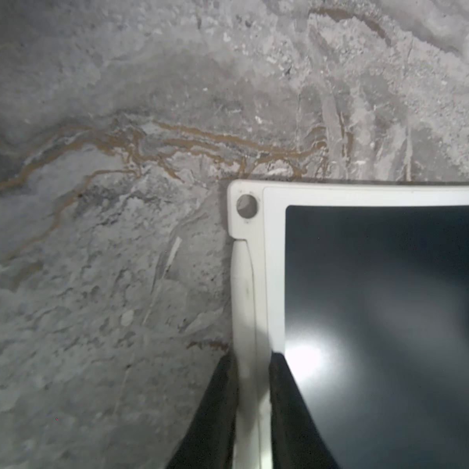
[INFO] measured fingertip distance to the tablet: 3 in
